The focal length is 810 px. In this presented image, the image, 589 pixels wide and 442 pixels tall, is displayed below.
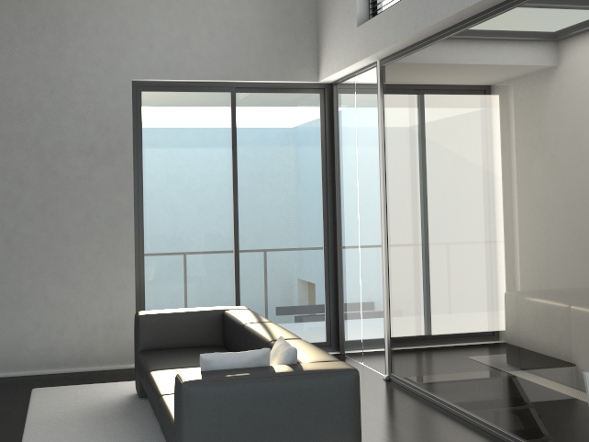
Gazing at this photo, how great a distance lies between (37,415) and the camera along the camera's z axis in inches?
233

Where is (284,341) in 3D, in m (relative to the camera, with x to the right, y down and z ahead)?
(-0.05, 0.66, 4.52)

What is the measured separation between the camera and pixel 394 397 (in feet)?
20.8

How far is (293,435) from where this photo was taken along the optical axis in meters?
4.06

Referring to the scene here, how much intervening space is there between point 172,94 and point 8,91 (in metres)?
1.52

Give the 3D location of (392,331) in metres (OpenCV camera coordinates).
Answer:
(0.81, 0.91, 6.88)

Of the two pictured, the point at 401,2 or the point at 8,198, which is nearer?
the point at 401,2

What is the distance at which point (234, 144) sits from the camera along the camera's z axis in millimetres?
7959

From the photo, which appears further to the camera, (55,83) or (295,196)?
(295,196)

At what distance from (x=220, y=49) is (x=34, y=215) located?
2.36 m

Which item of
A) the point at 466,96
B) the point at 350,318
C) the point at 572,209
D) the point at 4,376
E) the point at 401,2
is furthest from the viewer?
the point at 350,318

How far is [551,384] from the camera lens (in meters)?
4.67

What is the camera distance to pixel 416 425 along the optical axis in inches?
220

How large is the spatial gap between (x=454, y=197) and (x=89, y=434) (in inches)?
116

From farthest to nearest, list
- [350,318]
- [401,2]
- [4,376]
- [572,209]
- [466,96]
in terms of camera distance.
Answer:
[350,318] > [4,376] > [401,2] > [466,96] > [572,209]

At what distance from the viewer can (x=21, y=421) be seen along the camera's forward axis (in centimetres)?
580

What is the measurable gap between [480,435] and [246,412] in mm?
1988

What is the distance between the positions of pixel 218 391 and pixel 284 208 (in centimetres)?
428

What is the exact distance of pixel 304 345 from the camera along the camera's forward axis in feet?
15.7

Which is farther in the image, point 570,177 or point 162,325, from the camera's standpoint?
point 162,325

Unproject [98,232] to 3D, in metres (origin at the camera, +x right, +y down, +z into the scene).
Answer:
(-1.82, 0.10, 7.52)

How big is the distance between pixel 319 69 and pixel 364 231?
1741 mm

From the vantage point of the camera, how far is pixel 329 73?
304 inches
